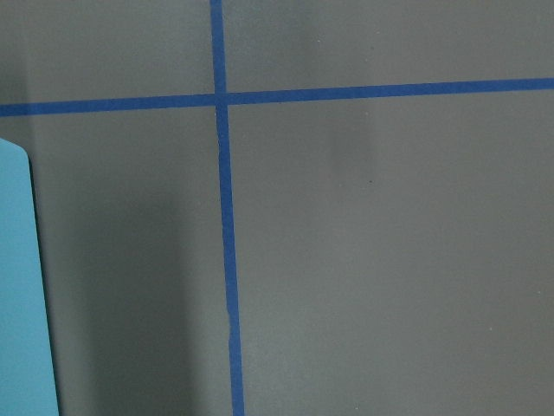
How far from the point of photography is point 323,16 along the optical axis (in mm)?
350

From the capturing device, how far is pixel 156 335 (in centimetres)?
34.4

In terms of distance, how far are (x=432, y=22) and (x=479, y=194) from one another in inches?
6.29

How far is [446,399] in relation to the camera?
362 millimetres

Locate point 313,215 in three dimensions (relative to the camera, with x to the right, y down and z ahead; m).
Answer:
(0.032, 0.008, 0.352)

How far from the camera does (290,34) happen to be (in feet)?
1.145

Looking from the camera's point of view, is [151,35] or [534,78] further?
[534,78]

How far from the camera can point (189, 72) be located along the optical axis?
344 millimetres

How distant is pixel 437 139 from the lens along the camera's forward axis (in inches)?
14.11

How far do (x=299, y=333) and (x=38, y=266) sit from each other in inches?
8.88

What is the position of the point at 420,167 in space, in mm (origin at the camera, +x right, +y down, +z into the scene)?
(128, -35, 358)

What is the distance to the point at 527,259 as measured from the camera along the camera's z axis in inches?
14.39

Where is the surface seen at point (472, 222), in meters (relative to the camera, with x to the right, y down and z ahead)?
(0.177, 0.014, 0.361)

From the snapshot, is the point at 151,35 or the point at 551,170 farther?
the point at 551,170

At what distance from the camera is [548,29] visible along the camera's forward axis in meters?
0.363

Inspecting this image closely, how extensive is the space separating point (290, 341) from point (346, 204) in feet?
0.431

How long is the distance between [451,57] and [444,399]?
30.9 centimetres

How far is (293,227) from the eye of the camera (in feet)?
1.152

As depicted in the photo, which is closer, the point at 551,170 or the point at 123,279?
the point at 123,279

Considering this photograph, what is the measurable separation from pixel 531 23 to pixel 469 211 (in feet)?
0.592

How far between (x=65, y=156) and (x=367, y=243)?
0.889 feet
